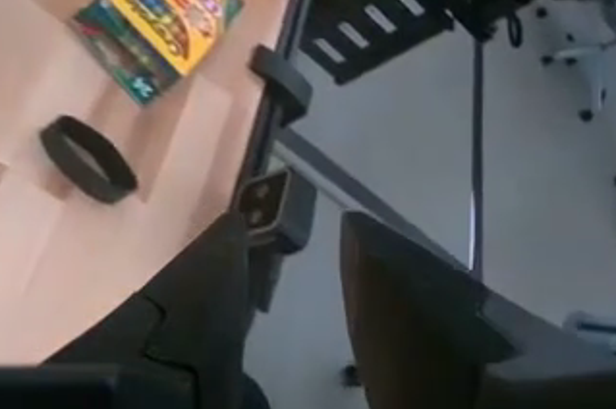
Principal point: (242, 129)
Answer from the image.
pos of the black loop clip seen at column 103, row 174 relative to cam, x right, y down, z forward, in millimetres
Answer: (-74, 24, 337)
